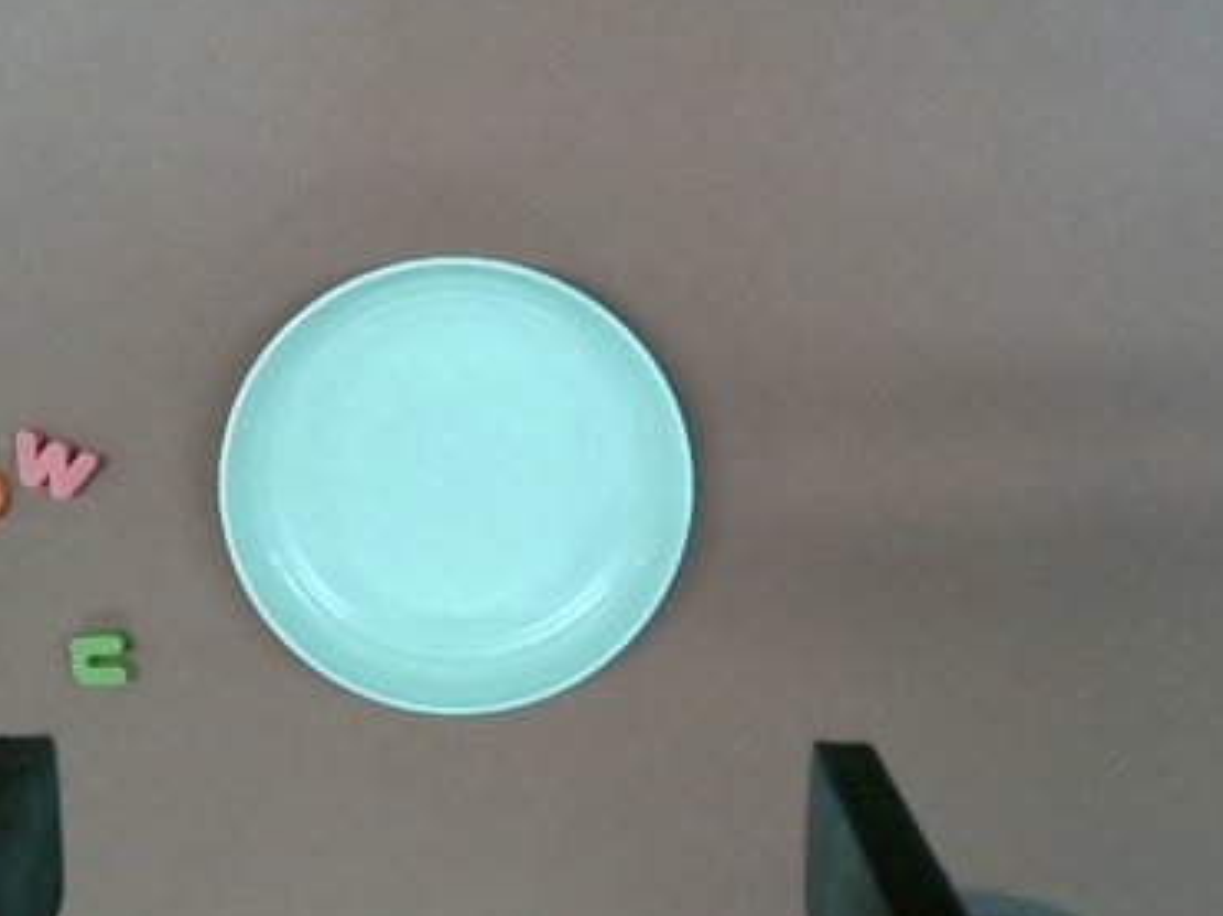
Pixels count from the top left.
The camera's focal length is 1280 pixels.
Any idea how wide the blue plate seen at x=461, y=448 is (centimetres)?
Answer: 20.0 cm
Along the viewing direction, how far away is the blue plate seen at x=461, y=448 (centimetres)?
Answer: 55.7 cm
